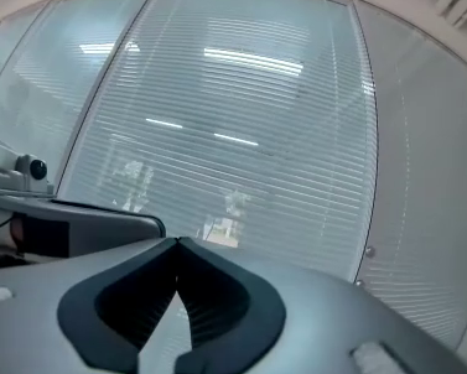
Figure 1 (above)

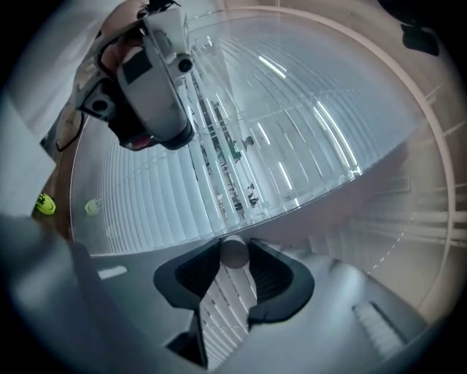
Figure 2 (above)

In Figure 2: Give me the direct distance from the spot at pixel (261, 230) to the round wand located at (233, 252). 0.04 metres
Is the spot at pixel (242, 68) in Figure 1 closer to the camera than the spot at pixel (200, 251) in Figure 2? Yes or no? No
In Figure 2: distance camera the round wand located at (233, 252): 0.10 metres
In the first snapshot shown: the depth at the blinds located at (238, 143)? 0.54 metres
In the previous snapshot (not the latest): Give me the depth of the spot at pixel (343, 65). 0.58 metres
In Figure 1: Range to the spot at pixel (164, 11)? 0.52 metres
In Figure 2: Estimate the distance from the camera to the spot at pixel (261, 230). 0.11 metres
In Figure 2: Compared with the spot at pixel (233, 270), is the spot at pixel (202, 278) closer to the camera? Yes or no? Yes
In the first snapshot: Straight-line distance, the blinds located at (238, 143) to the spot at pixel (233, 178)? 0.10 metres
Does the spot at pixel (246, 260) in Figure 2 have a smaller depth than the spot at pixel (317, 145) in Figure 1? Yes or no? Yes
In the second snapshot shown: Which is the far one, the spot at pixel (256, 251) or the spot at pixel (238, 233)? The spot at pixel (238, 233)
